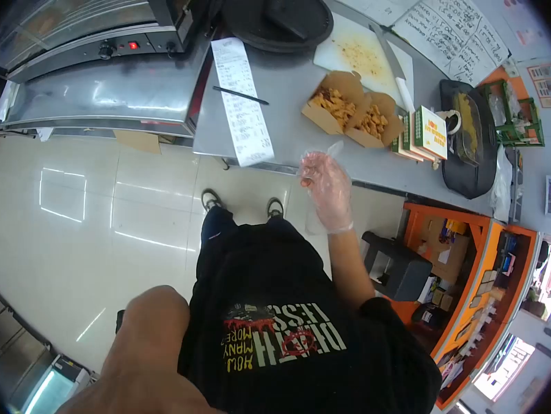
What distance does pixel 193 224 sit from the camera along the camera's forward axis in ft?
4.153

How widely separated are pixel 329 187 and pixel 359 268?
0.168 m

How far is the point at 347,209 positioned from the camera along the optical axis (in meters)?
0.346

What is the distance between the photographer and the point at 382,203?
1.518 metres

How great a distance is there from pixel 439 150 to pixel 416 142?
0.076m

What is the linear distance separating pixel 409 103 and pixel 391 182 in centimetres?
25.4

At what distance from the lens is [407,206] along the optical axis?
1.483 meters

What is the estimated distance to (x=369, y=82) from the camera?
19.00 inches

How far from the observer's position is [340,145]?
34.1 centimetres

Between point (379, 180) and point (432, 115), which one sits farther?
point (379, 180)

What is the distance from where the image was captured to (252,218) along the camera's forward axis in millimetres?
1403

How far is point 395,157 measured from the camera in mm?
527

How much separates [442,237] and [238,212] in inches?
59.38

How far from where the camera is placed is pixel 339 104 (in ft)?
1.418

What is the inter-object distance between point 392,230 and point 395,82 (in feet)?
4.355

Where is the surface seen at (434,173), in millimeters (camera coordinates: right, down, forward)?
(543, -114, 565)

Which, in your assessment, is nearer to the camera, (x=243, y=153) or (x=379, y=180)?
(x=243, y=153)

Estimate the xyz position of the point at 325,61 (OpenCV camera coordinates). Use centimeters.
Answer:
(13.4, -38.2, 45.2)

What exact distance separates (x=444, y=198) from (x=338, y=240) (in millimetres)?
569

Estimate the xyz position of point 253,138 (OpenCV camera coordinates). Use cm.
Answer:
(-4.7, -14.7, 44.3)
